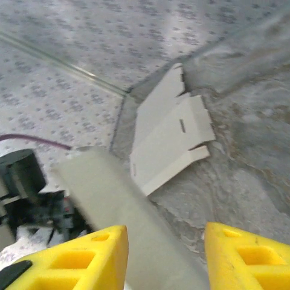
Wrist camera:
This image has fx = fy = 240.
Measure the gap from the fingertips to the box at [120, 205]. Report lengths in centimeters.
3.4 cm
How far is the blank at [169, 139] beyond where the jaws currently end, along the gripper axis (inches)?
16.4 in
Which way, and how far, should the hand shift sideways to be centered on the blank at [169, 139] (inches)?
right 0.6 in
